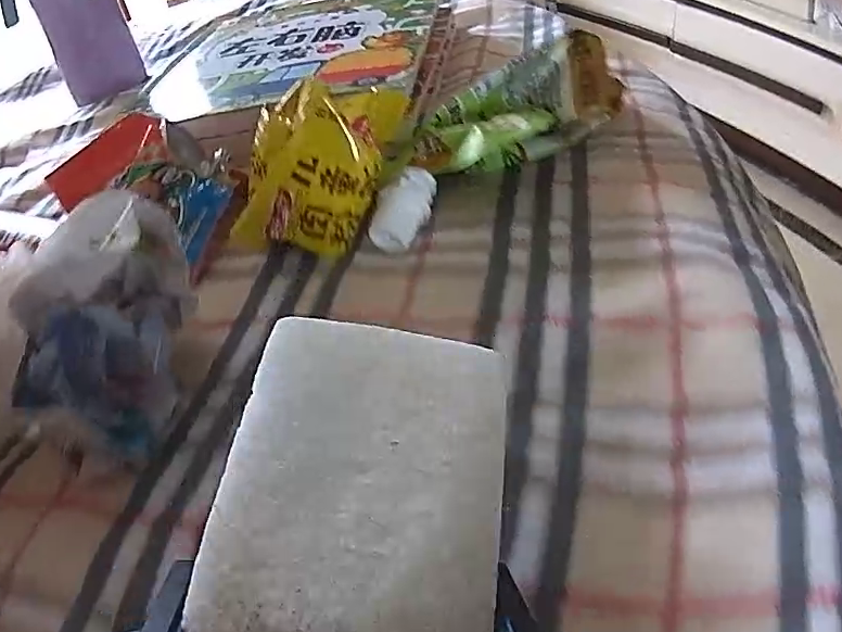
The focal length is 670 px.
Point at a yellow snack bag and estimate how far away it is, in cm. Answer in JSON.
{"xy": [308, 181], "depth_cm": 21.2}
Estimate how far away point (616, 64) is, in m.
0.294
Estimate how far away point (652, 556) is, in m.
0.128
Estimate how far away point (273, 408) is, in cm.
12.4
